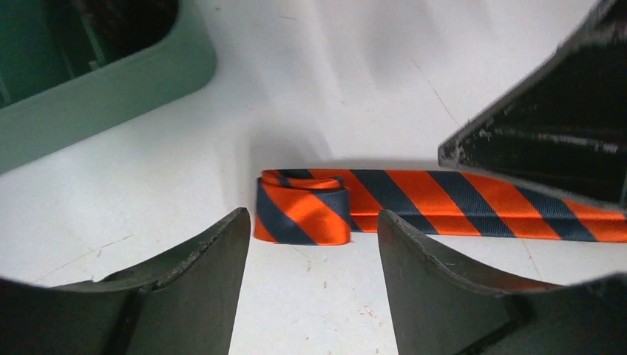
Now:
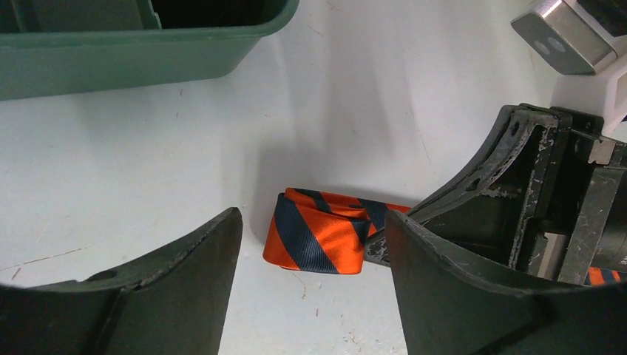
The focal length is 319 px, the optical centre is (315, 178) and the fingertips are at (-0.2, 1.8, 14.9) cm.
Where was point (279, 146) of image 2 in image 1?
[265, 133]
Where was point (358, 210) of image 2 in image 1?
[330, 181]
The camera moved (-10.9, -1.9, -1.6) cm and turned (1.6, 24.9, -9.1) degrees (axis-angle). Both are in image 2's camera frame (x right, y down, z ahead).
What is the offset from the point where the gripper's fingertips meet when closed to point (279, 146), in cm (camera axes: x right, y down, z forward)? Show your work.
Same point in image 1: (265, 133)
Lens distortion: small
Corrected for the turn = (265, 133) rotated by (-1.6, -24.9, 9.1) degrees = (112, 114)
Disparity in x = 112 - 279 = -167 px
Pixels from centre = 112 - 315 = -203 px
Depth = (focal length · move right - pixels from centre · move ahead) / disparity = (319 · (-10.9) - (-203) · (-1.6)) / (-167) = (-3477.1 - 324.8) / (-167) = -3801.9 / (-167) = 22.8 cm
Right of the camera = (x - centre x) · depth / focal length = (279 - 315) · 22.8 / 319 = -2.6 cm
Down from the camera = (y - centre y) · depth / focal length = (146 - 178) · 22.8 / 319 = -2.3 cm
Offset = (right, down, depth) - fingertips = (-2.6, -2.3, 22.8) - (-0.2, 1.8, 14.9) = (-2.4, -4.1, 7.9) cm
Between the fingers? no
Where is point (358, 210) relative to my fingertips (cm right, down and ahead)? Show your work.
Same point in image 1: (330, 181)
Lens distortion: small
Corrected for the turn = (330, 181) rotated by (-1.6, -24.9, 9.1) degrees = (184, 181)
Disparity in x = 184 - 358 = -174 px
Pixels from centre = 184 - 315 = -131 px
Depth = (focal length · move right - pixels from centre · move ahead) / disparity = (319 · (-10.9) - (-131) · (-1.6)) / (-174) = (-3477.1 - 209.6) / (-174) = -3686.7 / (-174) = 21.2 cm
Right of the camera = (x - centre x) · depth / focal length = (358 - 315) · 21.2 / 319 = 2.9 cm
Down from the camera = (y - centre y) · depth / focal length = (210 - 178) · 21.2 / 319 = 2.1 cm
Offset = (right, down, depth) - fingertips = (2.9, 2.1, 21.2) - (-0.2, 1.8, 14.9) = (3.1, 0.3, 6.3) cm
Between the fingers? no
